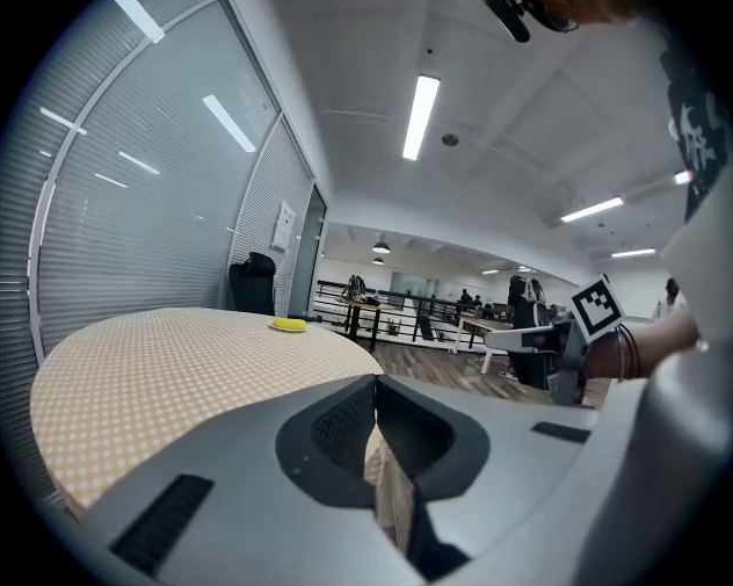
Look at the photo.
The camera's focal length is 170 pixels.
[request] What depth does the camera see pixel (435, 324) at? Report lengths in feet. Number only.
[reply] 12.5
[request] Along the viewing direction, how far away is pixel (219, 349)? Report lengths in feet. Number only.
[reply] 1.3
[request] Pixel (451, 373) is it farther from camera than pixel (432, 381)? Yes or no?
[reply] yes
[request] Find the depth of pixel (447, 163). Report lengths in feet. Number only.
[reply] 8.1
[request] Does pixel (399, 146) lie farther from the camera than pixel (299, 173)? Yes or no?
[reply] yes
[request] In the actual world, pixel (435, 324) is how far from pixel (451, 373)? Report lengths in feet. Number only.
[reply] 5.7
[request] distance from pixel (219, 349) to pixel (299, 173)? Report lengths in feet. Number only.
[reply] 6.7
